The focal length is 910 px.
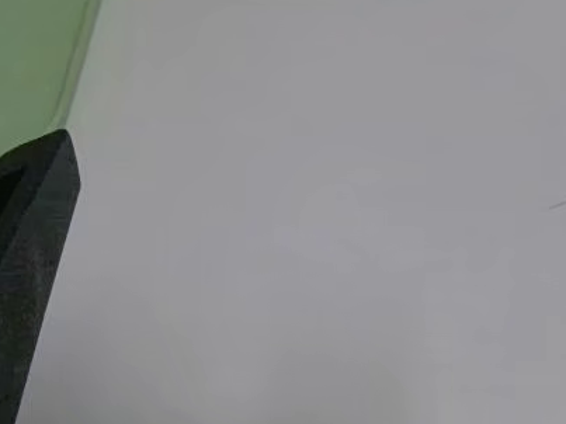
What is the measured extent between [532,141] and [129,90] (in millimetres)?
165

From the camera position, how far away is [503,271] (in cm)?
33.5

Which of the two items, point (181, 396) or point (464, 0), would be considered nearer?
point (181, 396)

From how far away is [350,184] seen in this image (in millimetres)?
354

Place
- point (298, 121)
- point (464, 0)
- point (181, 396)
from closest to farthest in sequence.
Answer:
point (181, 396), point (298, 121), point (464, 0)

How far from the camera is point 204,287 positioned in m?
0.329

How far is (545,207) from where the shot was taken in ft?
1.148

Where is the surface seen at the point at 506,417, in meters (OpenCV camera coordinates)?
(0.076, 0.070, 0.306)

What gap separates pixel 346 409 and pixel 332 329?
2.9 centimetres

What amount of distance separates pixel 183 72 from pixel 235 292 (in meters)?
0.104

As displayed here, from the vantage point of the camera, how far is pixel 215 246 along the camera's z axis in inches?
13.32

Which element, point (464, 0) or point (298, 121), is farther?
point (464, 0)

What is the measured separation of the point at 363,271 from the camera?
13.14 inches

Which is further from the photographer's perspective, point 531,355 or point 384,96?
point 384,96

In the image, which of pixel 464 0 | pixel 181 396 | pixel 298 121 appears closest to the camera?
pixel 181 396

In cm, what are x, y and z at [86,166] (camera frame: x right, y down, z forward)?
(-7.4, -1.8, 35.5)

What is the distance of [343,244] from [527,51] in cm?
12.9

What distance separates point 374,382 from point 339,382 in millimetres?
12

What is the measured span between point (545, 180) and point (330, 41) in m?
0.109

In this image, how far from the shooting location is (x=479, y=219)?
346 millimetres

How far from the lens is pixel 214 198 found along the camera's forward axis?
1.144ft

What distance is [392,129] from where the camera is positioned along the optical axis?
14.45 inches

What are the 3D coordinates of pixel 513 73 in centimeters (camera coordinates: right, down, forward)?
(9.9, -5.9, 38.5)
